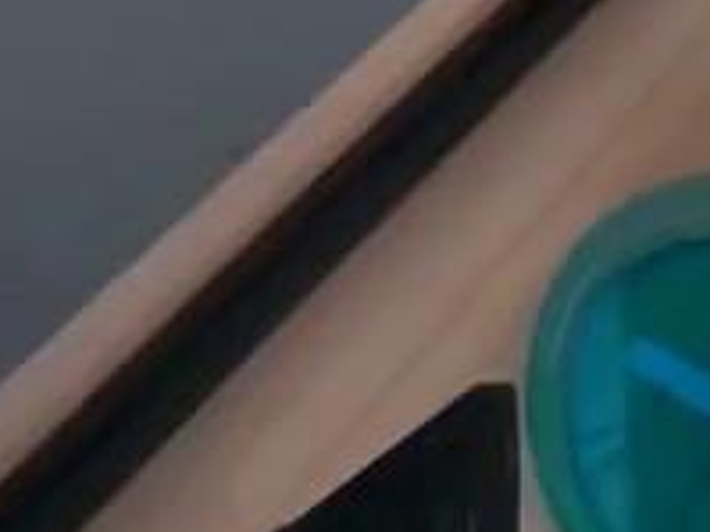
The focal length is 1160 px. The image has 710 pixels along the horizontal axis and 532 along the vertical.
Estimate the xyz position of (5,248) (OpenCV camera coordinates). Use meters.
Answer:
(-0.316, -0.017, 1.170)

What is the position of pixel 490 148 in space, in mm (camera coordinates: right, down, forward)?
(44, -37, 366)

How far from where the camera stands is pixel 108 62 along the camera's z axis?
4.097 ft

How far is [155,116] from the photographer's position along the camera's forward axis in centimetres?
123.6

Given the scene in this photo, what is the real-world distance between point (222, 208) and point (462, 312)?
74 millimetres

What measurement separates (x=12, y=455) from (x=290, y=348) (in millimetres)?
75

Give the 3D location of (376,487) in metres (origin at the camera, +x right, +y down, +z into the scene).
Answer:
(0.002, 0.016, 0.084)

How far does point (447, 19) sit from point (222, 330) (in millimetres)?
119

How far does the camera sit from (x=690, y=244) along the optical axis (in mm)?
362

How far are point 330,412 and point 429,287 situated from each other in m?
0.048

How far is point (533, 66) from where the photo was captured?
37.6 cm

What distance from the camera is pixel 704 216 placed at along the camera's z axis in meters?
0.363

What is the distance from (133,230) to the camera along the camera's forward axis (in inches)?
46.98

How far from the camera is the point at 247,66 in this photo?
127.3cm

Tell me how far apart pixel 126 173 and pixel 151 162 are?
26 millimetres

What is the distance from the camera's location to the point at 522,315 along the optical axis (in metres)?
0.349

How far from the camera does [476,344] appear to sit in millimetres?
344

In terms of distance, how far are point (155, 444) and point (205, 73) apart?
3.216ft
